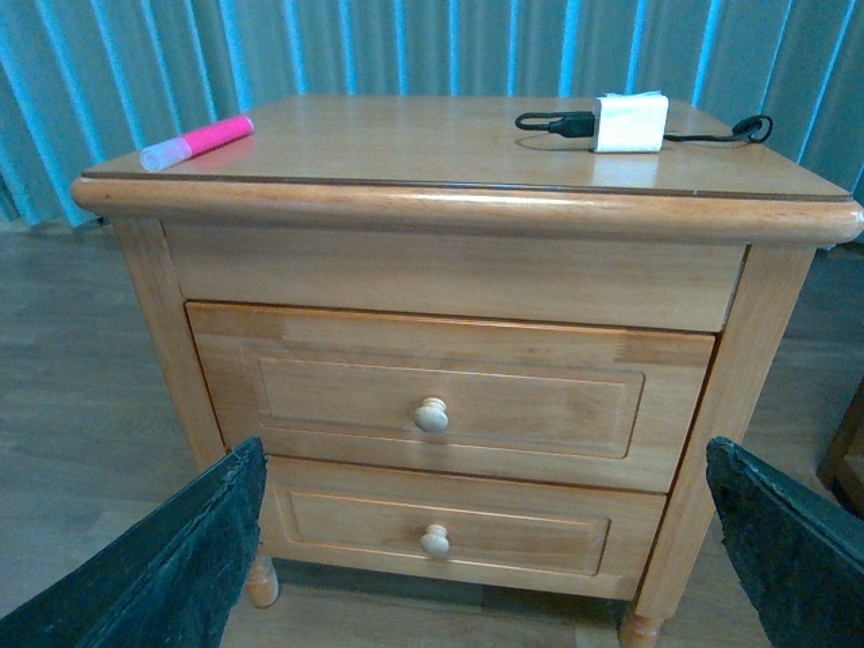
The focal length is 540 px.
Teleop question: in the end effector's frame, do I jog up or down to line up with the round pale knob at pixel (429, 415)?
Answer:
down
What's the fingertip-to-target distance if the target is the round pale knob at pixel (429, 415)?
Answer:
28.6 cm
